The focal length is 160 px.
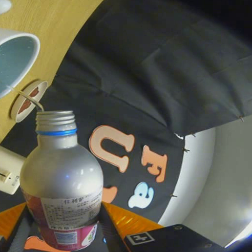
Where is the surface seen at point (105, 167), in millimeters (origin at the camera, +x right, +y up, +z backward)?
(-106, -255, -841)

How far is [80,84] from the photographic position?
87.8cm

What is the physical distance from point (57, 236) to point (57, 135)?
3.78 inches

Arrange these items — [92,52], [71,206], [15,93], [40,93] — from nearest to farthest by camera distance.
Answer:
[71,206] < [15,93] < [40,93] < [92,52]

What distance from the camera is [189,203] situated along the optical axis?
1755 mm

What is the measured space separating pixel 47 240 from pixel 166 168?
3.660ft

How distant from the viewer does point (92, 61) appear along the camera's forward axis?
2.586 ft

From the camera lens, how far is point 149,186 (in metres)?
0.984

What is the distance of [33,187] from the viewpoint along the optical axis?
0.267 ft

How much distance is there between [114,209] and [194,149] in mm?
1942

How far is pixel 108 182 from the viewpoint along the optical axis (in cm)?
82.2

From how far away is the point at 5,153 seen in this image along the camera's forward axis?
335mm

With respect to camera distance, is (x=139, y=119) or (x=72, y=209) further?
(x=139, y=119)

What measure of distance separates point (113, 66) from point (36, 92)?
47.0 cm

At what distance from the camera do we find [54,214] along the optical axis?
0.279 ft

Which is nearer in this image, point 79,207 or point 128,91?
point 79,207

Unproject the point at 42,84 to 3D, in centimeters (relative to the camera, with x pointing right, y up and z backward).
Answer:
(-27.3, 17.5, -48.4)
